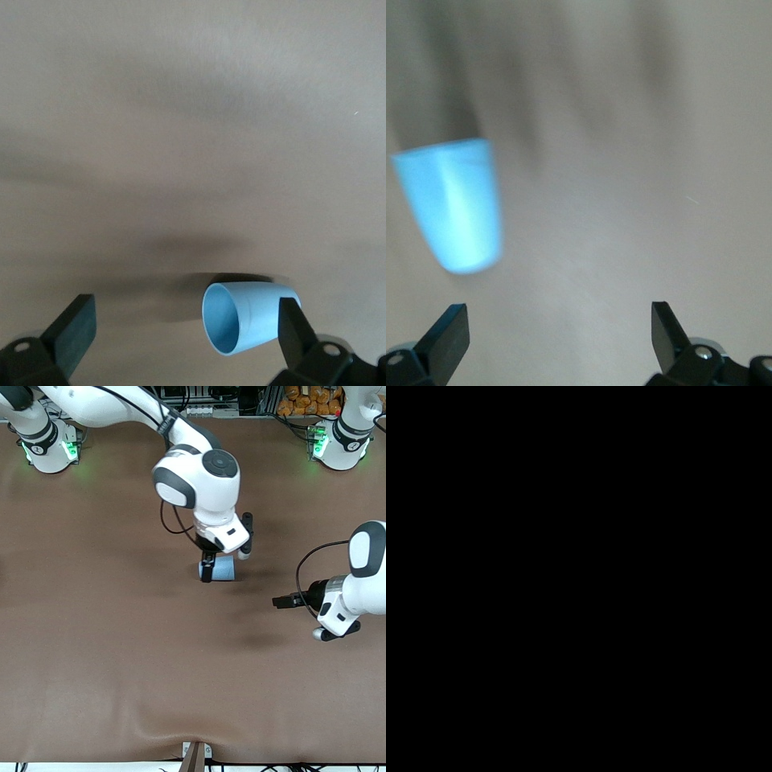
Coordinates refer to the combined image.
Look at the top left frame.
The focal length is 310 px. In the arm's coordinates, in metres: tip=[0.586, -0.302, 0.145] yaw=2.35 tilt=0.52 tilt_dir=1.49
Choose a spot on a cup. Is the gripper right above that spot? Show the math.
Cup: pixel (240, 317)
Where the gripper would land: (137, 195)
Gap right in the picture: about 0.076 m
Gap up in the picture: about -0.122 m
Picture right, in the arm's axes = (cos(yaw), sin(yaw)) = (cos(2.35), sin(2.35)) = (-0.703, 0.711)
Picture up, in the arm's axes = (-sin(yaw), cos(yaw)) = (-0.711, -0.703)
Move = gap right * picture right + gap up * picture up = 0.076 * (-0.703, 0.711) + (-0.122) * (-0.711, -0.703) = (0.033, 0.140) m
Goal = tip + move = (0.586, -0.302) + (0.033, 0.140) = (0.619, -0.162) m
Distance to move = sqrt(0.033^2 + 0.140^2) = 0.144 m
Lined up (within 0.02 m)? 0.144 >= 0.02, so no
